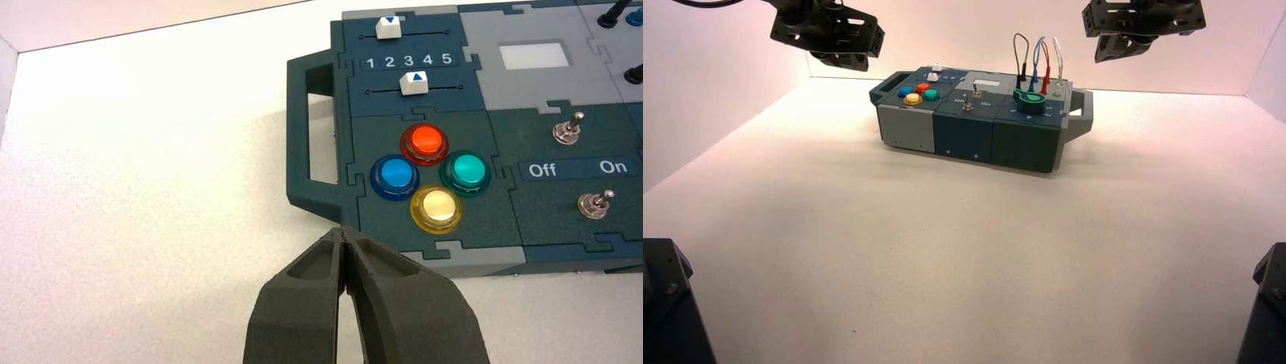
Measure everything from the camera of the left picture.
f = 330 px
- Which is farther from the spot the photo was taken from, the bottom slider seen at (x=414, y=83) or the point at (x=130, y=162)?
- The point at (x=130, y=162)
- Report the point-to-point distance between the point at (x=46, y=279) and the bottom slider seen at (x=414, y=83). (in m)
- 0.354 m
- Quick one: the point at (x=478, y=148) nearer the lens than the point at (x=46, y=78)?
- Yep
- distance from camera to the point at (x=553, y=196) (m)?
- 0.212 m
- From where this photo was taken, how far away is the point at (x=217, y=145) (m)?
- 0.336 m
